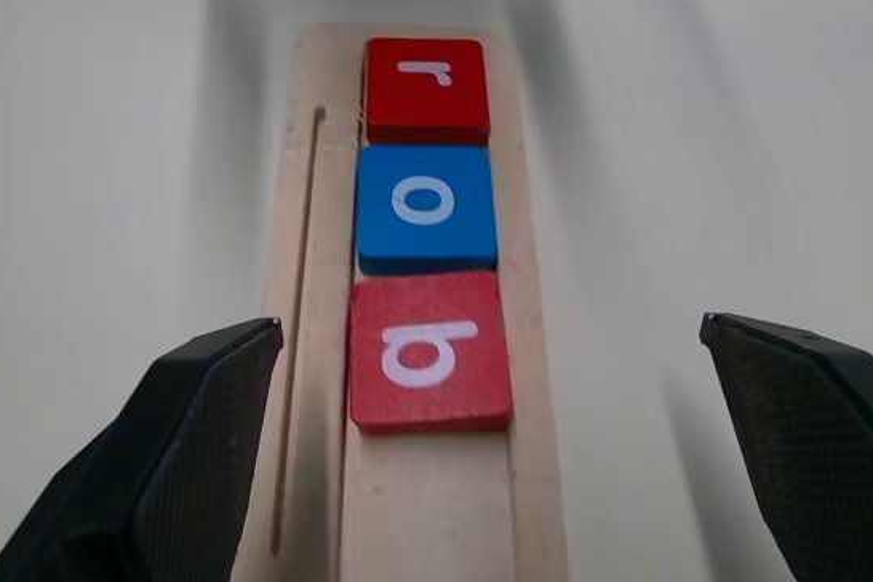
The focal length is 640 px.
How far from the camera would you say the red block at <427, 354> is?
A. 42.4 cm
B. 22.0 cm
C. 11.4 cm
C
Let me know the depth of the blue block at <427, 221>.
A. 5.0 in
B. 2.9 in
A
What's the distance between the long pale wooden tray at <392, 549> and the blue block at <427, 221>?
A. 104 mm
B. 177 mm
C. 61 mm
C
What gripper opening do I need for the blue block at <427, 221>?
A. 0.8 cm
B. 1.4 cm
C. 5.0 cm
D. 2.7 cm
D
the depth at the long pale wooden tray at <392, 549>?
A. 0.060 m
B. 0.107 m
B
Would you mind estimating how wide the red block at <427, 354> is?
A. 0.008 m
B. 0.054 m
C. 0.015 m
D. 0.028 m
D
